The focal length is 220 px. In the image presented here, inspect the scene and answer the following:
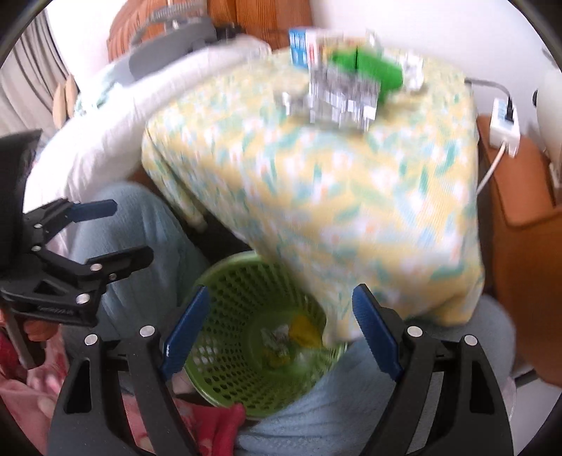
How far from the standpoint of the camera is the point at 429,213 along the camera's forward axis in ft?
0.33

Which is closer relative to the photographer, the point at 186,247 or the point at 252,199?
the point at 252,199

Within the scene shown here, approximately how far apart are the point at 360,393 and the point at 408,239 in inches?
4.52

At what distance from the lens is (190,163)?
0.22m

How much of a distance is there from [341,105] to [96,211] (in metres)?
0.25

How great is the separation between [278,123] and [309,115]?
0.03m

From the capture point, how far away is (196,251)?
34.2 centimetres

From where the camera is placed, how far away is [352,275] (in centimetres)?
15.0

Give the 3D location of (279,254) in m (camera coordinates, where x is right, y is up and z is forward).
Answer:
(-0.001, -0.027, 0.249)

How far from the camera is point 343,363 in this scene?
16.1cm

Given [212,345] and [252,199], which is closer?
[252,199]

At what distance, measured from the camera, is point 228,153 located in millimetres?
168

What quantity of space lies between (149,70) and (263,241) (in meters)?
0.44

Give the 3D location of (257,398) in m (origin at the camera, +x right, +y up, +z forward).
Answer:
(-0.040, -0.289, 0.290)

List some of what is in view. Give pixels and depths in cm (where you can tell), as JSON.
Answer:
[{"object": "blue-and-white box", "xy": [301, 46], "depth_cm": 22.0}, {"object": "green wrapper", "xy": [365, 70], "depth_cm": 13.2}, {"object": "green mesh basket", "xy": [225, 350]}, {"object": "wooden bedside table", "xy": [526, 210]}, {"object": "silver blister pack", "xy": [337, 94], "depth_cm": 14.1}, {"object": "power strip", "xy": [504, 123]}]

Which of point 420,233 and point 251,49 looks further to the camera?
point 251,49

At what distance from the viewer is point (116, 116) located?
0.780 feet

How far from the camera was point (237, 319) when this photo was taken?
474 millimetres
